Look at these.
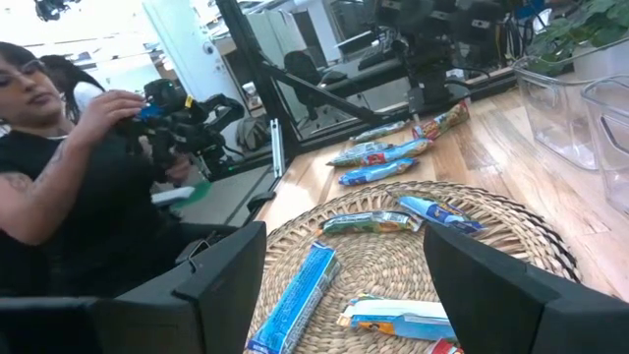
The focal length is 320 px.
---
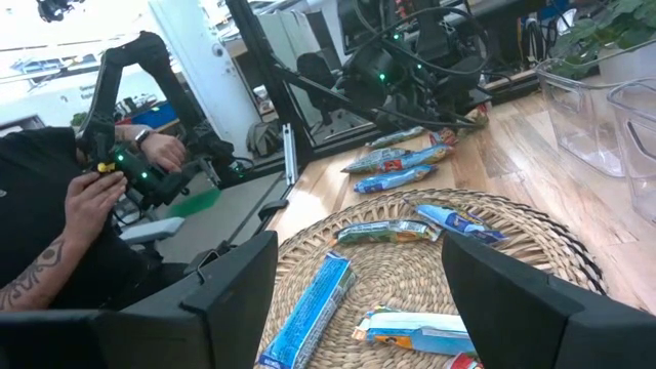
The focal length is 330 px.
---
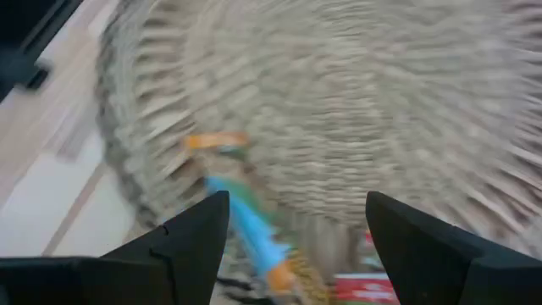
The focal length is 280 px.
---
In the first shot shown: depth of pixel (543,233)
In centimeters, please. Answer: approx. 29.0 centimeters
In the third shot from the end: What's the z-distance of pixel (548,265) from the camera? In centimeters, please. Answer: approx. 25.8 centimeters
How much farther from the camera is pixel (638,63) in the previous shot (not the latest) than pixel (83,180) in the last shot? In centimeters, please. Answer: 27.0 centimeters
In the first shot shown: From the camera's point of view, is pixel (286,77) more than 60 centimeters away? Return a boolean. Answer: true
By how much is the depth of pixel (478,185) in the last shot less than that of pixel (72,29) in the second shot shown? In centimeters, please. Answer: 291.0 centimeters
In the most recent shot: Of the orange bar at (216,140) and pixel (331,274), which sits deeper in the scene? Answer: the orange bar at (216,140)
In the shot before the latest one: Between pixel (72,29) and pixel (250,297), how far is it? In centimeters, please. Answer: approx. 412.0 centimeters
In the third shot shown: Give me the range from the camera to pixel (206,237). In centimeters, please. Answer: approx. 7.7 centimeters
